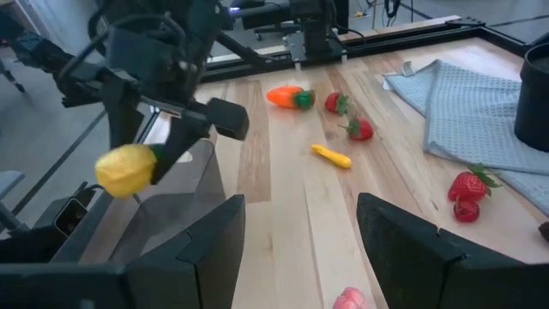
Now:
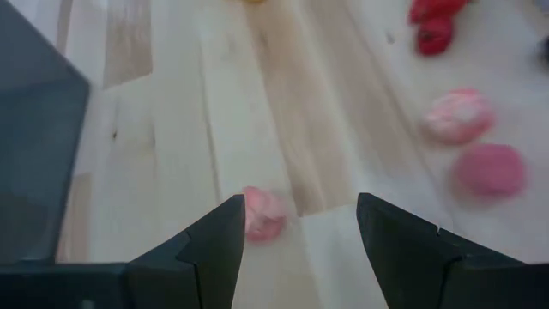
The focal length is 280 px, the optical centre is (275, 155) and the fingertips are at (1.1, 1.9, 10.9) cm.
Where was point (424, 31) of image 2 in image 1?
[460, 207]
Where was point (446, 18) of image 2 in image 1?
[473, 202]
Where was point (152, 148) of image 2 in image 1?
[270, 252]
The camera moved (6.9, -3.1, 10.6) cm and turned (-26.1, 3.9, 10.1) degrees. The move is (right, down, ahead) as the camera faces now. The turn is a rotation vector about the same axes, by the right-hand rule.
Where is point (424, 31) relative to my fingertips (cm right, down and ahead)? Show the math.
Match in image 1: (460, 207)
Lens distortion: small, but the parallax is too slight for a reliable depth
Depth by eye ≈ 17.7 cm
Right of the camera ≈ 9.5 cm
Down from the camera ≈ -8.0 cm
From the fingertips = (right, down, depth) - fingertips = (9.5, -8.0, 17.7) - (1.1, 1.9, 10.9) = (8.4, -9.9, 6.8) cm
Is that point where the fingertips would close? no
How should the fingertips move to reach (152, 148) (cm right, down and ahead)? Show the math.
Match in image 1: (270, 252)
Lens distortion: small
With the camera's turn undone = (270, 252) rotated by (26.1, -3.9, -10.1) degrees = (257, 122)
Shift in x = 257 - 152 = 105 px
Pixels from centre = 257 - 275 = -18 px
Depth = (focal length × move right - pixels from centre × move ahead) / shift = (280 × 6.9 - (-18) × 10.6) / 105 = (1932 - (-190.8)) / 105 = 2122.8 / 105 = 20.2 cm
Right of the camera = (x - centre x) × depth / focal length = (152 - 275) × 20.2 / 280 = -8.9 cm
Down from the camera = (y - centre y) × depth / focal length = (148 - 155) × 20.2 / 280 = -0.5 cm
From the fingertips = (right, down, depth) - fingertips = (-8.9, -0.5, 20.2) - (1.1, 1.9, 10.9) = (-10.0, -2.4, 9.3) cm
Is that point where the fingertips would close? no
